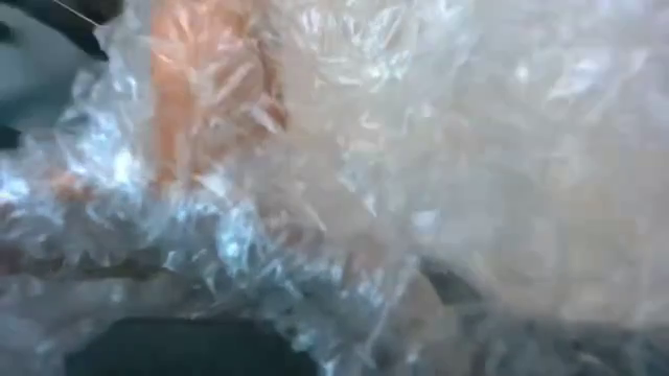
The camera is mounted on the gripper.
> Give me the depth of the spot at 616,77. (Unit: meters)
0.199 m
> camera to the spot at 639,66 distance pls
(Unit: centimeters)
19.8 cm
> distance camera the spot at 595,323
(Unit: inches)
7.5 in
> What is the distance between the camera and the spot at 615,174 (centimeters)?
19.6 cm
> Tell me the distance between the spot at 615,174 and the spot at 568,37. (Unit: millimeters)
87 mm
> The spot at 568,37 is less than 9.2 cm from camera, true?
No
